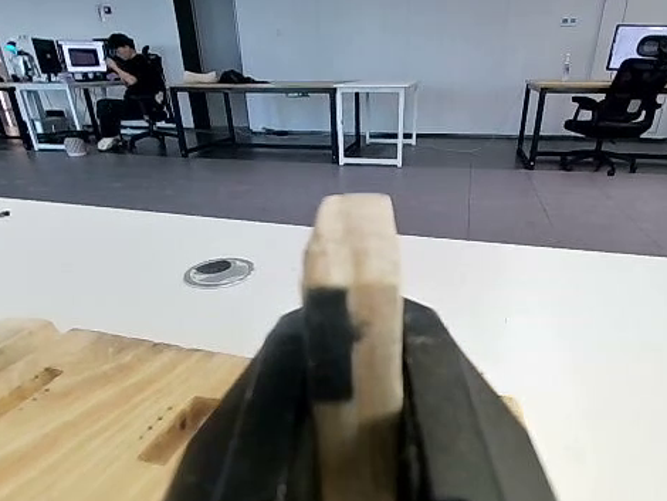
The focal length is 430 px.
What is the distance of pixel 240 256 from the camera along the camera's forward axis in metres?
0.404

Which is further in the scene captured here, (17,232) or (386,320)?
(17,232)

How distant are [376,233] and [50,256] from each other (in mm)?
458

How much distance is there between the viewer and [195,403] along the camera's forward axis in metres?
0.194

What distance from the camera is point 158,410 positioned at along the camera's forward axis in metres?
0.192

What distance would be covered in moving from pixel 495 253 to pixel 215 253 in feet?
0.848

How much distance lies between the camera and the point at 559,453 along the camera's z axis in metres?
0.189

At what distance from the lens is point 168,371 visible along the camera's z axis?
0.214 m

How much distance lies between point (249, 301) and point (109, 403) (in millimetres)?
142

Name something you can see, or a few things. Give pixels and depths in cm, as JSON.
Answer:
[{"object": "crossbar", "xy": [355, 300], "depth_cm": 5.9}]

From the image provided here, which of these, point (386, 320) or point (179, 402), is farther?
point (179, 402)

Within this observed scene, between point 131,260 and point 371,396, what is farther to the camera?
point 131,260

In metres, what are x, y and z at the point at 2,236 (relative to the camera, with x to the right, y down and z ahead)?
(-0.345, -0.015, 0.488)

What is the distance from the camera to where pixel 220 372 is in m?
0.208

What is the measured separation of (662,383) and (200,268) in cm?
34.3

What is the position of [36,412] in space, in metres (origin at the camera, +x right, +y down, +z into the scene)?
(-0.129, 0.071, 0.200)

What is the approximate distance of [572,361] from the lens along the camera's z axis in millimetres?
241

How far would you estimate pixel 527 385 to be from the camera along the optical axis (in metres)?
0.230
